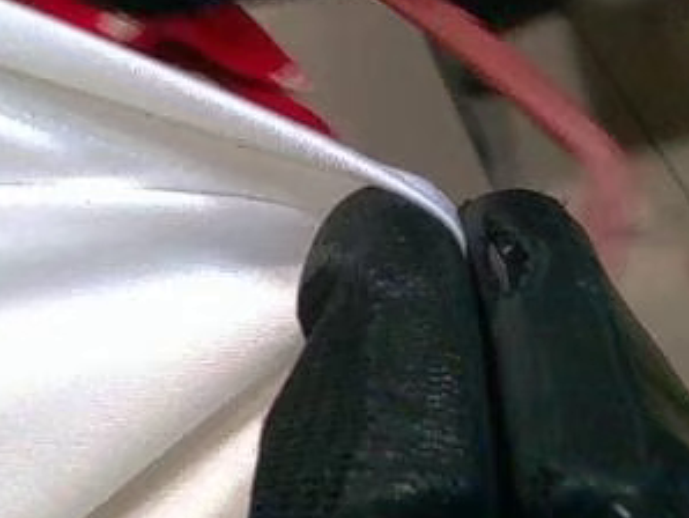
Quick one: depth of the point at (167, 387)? 10.5 cm.
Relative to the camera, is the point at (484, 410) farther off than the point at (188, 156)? No.
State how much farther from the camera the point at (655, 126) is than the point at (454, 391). 93.1 cm.
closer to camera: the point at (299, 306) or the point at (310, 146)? The point at (299, 306).
